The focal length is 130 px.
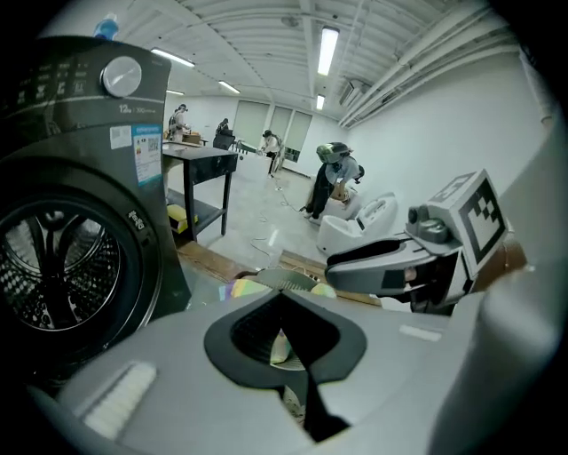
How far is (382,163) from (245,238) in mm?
2294

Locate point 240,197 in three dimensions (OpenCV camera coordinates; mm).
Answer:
(-686, -477, 2240)

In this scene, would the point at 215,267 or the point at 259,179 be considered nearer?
the point at 215,267

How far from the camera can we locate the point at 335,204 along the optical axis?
2107 millimetres

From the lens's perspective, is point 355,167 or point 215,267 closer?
point 215,267

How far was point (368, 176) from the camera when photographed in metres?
2.027

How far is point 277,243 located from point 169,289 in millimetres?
1261

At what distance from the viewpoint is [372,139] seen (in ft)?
7.115

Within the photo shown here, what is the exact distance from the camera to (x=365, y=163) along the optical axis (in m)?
2.272

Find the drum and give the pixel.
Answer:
[52,267]

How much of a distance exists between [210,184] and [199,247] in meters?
1.956

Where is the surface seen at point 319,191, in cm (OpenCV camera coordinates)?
(61.5, -53.2, 202.3)

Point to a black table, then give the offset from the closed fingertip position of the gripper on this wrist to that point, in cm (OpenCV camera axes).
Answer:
(200, 168), offset (-44.0, -36.3, 52.5)

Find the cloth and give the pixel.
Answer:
(237, 286)

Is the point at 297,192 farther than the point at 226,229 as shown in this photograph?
Yes

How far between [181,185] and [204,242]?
154.0cm

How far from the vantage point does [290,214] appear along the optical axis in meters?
2.257

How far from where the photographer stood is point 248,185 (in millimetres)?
2795

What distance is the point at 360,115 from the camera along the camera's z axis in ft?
8.880

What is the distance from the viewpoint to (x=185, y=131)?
9.433 ft
